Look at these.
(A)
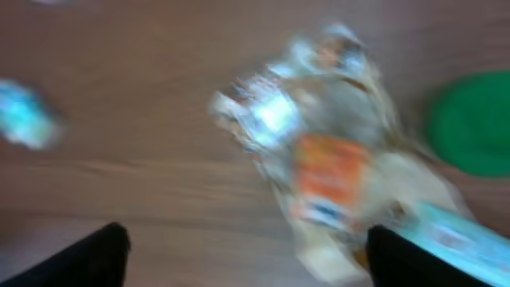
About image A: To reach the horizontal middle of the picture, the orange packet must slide left.
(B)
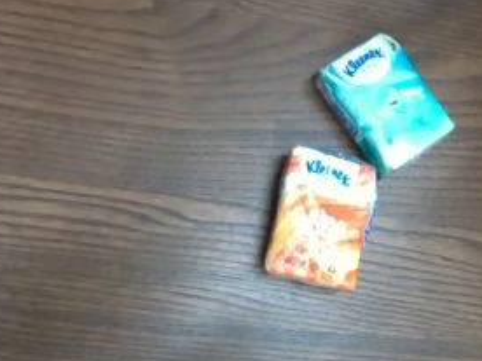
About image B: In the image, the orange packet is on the right.
